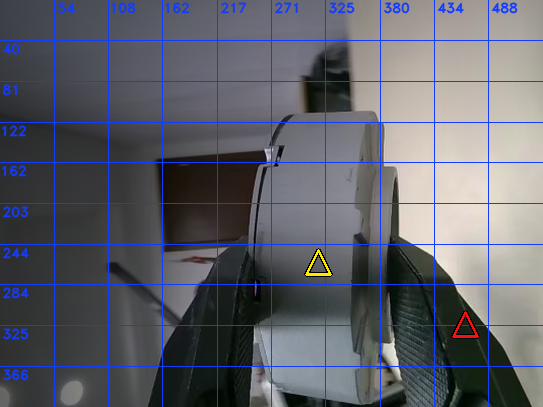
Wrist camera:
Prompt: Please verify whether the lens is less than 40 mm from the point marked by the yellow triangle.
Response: nope

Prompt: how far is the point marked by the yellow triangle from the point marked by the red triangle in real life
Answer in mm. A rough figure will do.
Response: ~30 mm

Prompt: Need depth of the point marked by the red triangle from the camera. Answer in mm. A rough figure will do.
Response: ~69 mm

